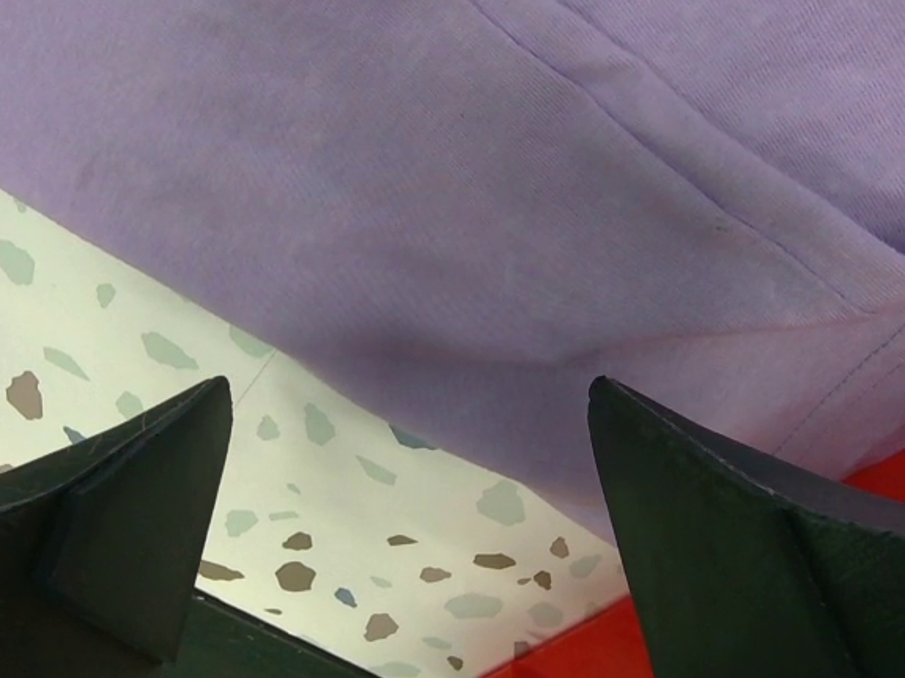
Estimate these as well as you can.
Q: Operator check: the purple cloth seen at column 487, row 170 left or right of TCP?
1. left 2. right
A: 2.
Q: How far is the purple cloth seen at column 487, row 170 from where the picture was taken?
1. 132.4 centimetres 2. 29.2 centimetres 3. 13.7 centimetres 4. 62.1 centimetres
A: 3.
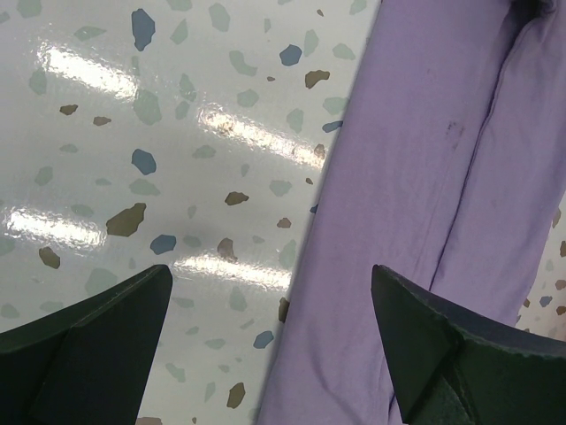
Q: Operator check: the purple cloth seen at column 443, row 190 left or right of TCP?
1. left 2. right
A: 2.
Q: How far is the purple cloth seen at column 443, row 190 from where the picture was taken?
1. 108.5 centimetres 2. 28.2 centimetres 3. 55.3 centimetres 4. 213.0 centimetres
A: 2.
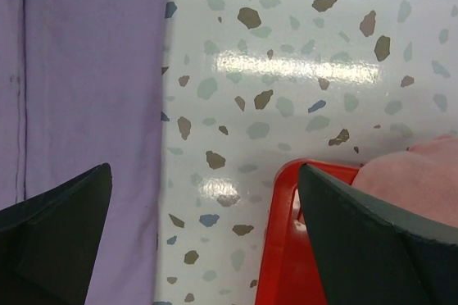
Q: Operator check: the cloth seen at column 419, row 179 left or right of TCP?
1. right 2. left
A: 1.
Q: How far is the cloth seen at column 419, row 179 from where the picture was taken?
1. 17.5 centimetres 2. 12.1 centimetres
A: 1.
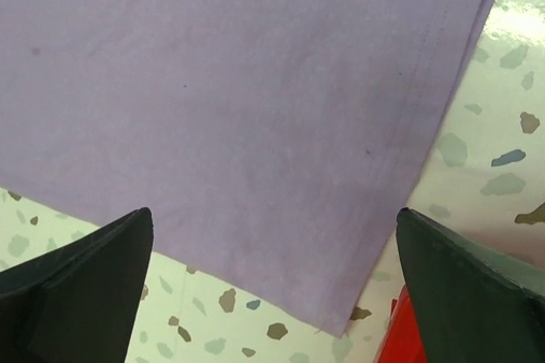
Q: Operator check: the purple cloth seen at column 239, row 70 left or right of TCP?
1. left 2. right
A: 1.
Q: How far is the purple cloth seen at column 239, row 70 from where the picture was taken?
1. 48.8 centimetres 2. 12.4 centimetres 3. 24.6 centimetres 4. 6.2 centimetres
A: 3.
